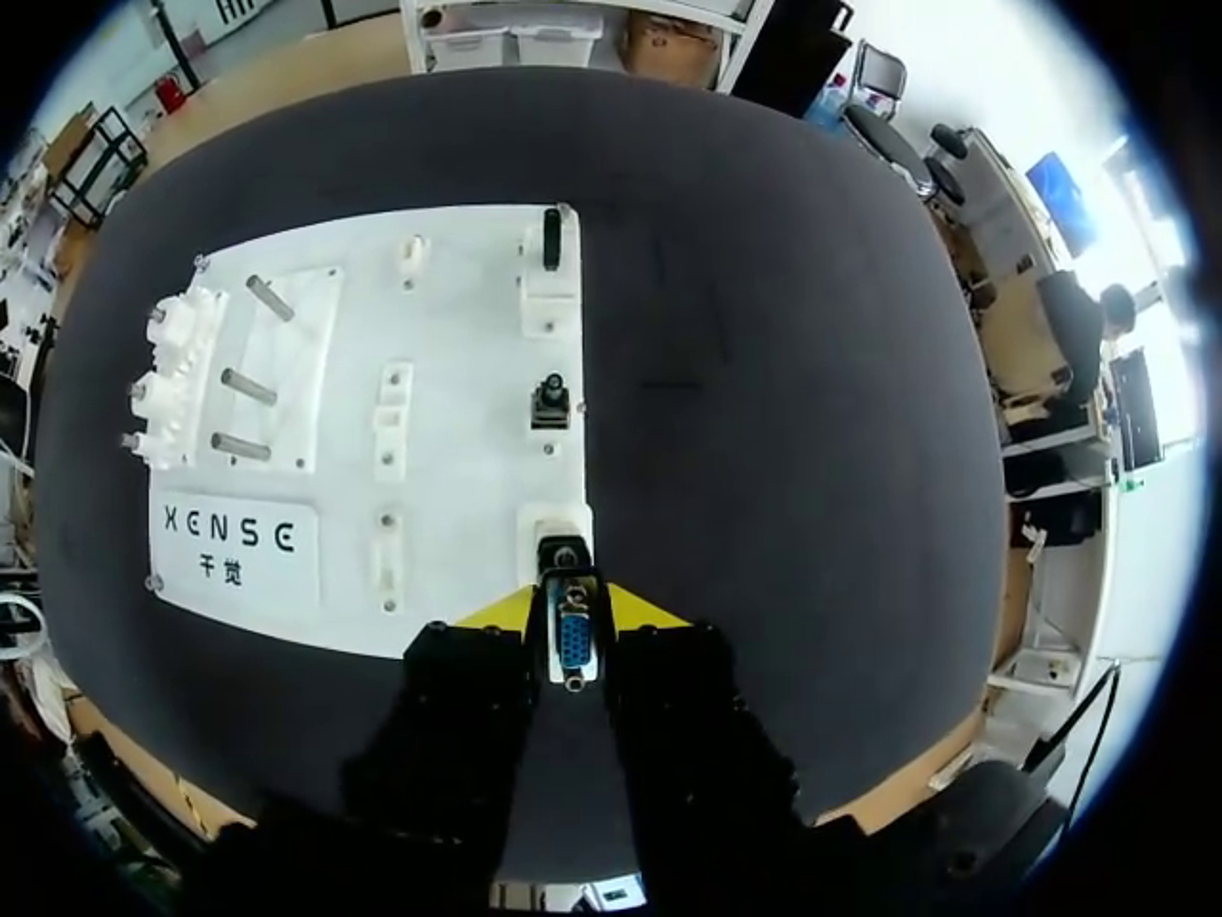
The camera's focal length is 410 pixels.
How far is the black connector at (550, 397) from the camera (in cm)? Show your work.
True size ≈ 2.3 cm
Edge pixels: (550, 375), (550, 428)
Size in the image = 428 - 375 = 53 px
Depth = focal length × true size / size in the image = 410 × 2.3 / 53 = 17.8 cm
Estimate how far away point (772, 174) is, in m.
0.262
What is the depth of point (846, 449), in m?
0.224
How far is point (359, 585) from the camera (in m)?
0.167
